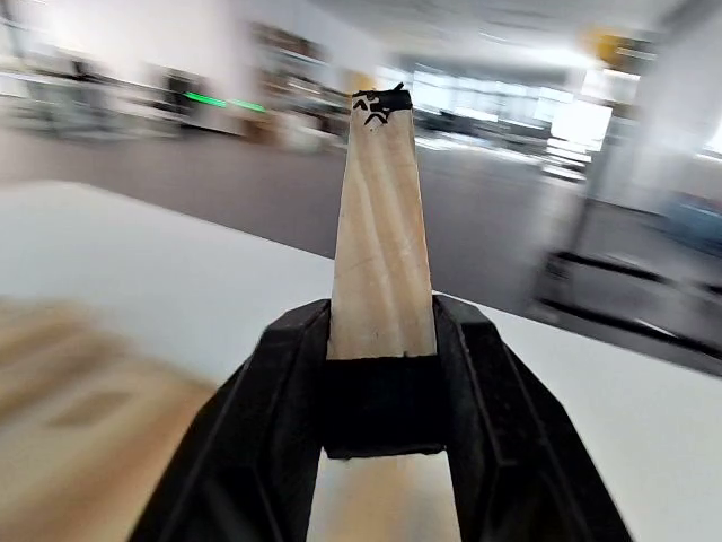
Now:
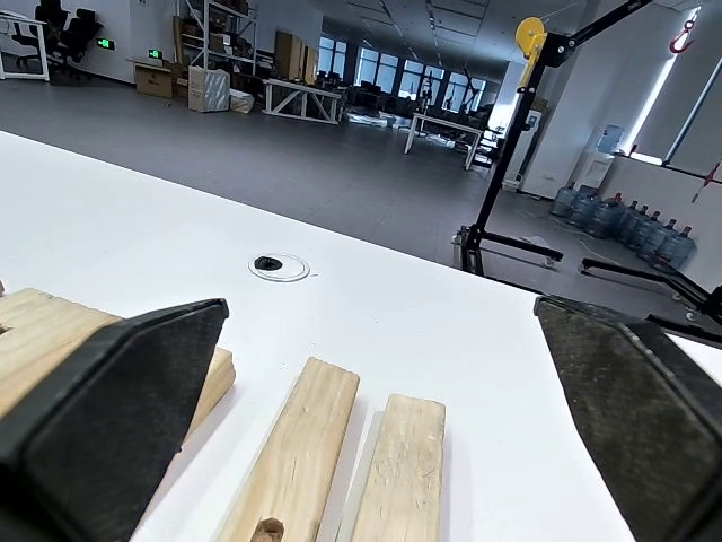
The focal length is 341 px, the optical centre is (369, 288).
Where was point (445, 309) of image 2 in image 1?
hidden
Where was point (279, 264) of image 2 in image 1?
hidden
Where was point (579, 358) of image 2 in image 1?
on the gripper
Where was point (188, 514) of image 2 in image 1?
out of view
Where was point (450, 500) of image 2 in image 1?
out of view
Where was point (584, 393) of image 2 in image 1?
on the gripper
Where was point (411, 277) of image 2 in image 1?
hidden
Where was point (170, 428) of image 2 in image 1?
on the gripper
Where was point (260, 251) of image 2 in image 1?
hidden
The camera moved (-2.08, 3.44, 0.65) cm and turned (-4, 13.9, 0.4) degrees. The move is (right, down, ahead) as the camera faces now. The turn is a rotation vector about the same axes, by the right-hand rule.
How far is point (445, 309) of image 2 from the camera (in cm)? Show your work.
In image 1: hidden, so can't triangulate
Depth by eye ≈ 35.7 cm
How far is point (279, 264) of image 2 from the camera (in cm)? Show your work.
In image 1: hidden, so can't triangulate
Depth by eye ≈ 36.3 cm
